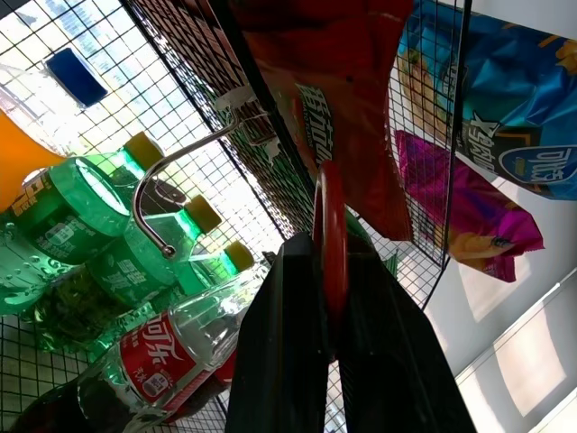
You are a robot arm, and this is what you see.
farther from camera: pixel [20, 252] or pixel [210, 210]? Format: JSON
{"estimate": "pixel [210, 210]"}
Estimate the camera's range to pixel [59, 265]. Give it in mm. Format: JSON
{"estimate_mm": 232}
Let me know the depth of pixel [187, 393]. Give it in mm. Format: JSON
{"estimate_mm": 215}
